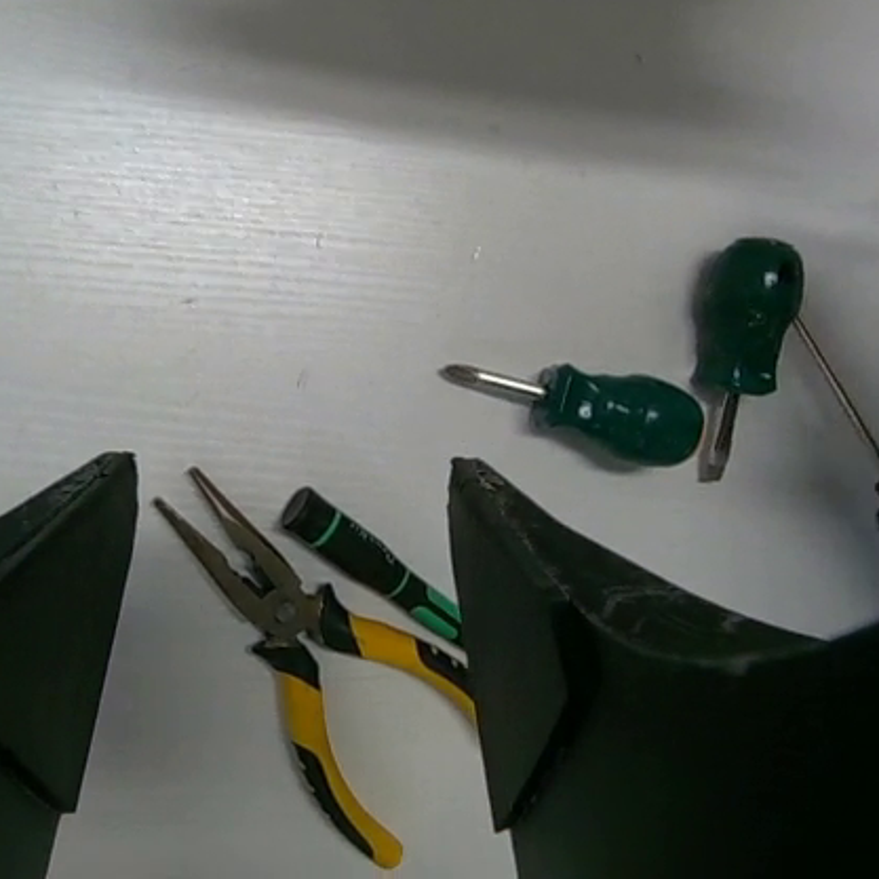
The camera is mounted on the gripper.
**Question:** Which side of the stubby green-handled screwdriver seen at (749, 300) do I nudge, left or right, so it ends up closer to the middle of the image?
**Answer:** right

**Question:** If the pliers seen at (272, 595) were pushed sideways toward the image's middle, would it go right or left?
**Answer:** right

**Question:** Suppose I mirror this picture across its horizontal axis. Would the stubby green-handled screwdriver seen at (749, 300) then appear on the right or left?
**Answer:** right

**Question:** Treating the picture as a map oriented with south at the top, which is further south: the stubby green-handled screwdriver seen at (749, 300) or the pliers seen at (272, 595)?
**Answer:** the stubby green-handled screwdriver

